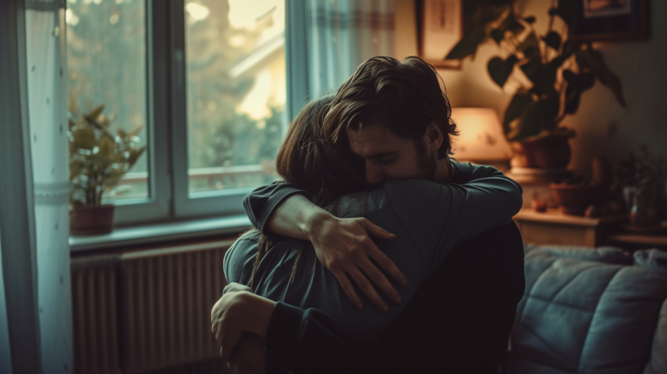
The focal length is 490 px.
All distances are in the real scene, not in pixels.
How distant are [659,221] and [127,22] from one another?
2829mm

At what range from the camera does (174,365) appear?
2223 mm

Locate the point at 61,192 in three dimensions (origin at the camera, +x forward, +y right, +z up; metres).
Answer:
(1.87, -1.04, -0.02)

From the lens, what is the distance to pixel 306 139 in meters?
1.03

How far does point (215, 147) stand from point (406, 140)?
6.30ft

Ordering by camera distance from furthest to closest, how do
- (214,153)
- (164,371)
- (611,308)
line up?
1. (214,153)
2. (164,371)
3. (611,308)

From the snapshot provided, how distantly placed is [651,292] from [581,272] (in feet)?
0.69

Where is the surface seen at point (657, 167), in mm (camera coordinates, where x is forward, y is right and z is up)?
(2541, 1674, 99)

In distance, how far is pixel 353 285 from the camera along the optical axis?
847mm

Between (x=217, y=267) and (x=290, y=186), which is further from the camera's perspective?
(x=217, y=267)

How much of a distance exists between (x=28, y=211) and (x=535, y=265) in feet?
6.10

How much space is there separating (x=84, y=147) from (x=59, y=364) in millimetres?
888

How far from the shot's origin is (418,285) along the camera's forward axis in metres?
0.85

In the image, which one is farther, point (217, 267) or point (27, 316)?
point (217, 267)

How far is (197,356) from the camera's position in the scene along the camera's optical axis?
229cm

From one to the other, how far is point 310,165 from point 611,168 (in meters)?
2.33

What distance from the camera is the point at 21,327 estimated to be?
1788 millimetres

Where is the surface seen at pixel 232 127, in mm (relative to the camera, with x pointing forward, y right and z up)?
(2760, -568, 332)

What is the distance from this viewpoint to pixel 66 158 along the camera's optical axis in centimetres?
189

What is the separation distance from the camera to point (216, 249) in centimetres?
231

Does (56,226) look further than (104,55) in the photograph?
No

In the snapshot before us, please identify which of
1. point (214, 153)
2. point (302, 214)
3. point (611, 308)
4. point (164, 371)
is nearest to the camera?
point (302, 214)

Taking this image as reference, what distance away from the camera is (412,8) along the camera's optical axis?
3094 millimetres
